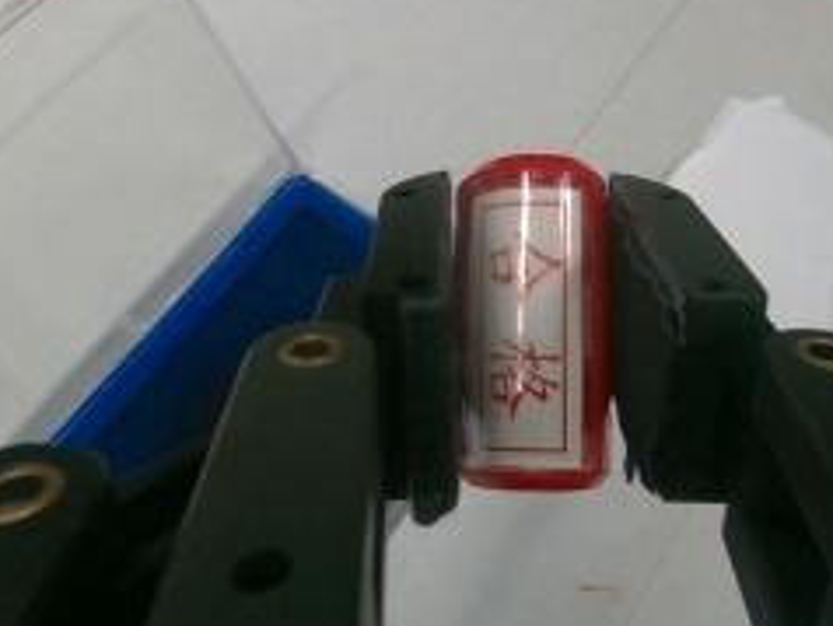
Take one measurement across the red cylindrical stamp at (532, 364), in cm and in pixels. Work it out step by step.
True size ≈ 4.7 cm
Edge pixels: (532, 155), (532, 487)
Apparent size = 487 - 155 = 332 px
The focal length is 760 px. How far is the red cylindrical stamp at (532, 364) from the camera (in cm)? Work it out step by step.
Distance = focal length × true size / apparent size = 760 × 4.7 / 332 = 10.8 cm
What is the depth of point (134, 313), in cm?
22.9
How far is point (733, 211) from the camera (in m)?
0.246
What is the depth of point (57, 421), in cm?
21.7
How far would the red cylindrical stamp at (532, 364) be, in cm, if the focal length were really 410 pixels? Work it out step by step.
Distance = focal length × true size / apparent size = 410 × 4.7 / 332 = 5.8 cm
